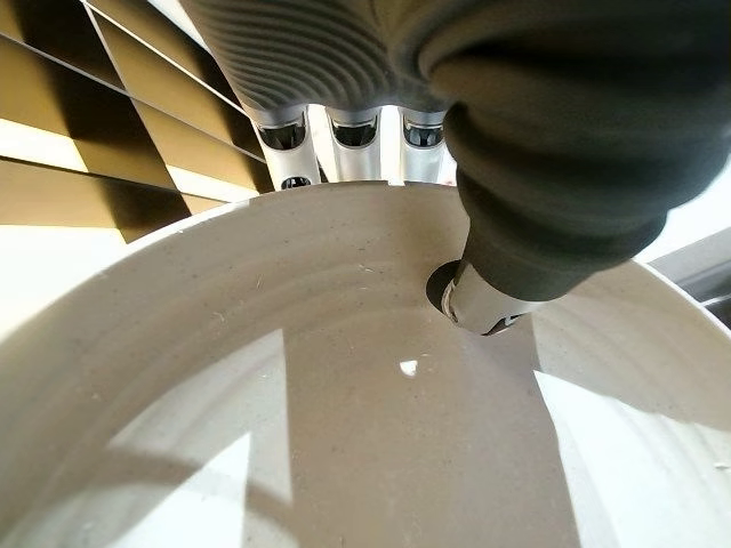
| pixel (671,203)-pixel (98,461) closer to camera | Pixel (671,203). |
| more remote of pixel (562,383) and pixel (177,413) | Pixel (562,383). |
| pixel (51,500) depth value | 3.1 inches. |
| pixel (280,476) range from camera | 3.9 inches. |
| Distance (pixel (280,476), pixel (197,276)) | 2.4 inches. |
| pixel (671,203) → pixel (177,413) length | 4.7 inches. |
